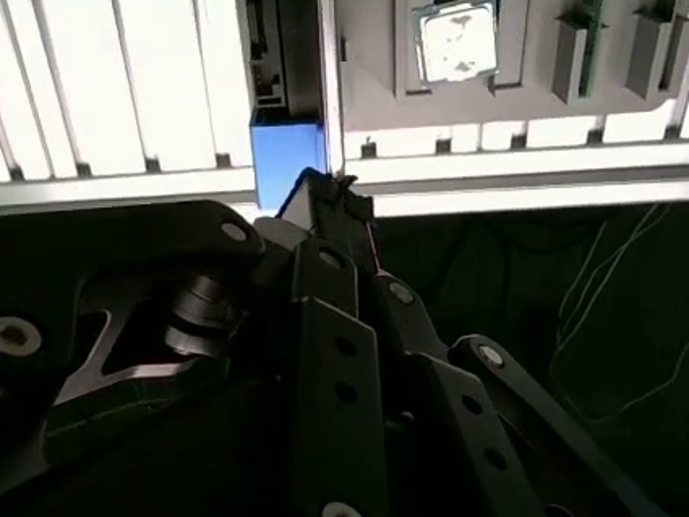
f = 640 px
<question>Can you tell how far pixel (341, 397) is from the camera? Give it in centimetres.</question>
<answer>8.4</answer>
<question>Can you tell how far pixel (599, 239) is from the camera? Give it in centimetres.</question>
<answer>133.1</answer>
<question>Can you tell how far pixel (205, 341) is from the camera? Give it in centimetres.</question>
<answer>10.8</answer>
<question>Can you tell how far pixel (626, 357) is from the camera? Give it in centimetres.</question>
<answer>149.0</answer>
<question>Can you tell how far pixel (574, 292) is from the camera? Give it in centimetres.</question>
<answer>139.3</answer>
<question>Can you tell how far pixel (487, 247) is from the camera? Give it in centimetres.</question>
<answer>132.5</answer>
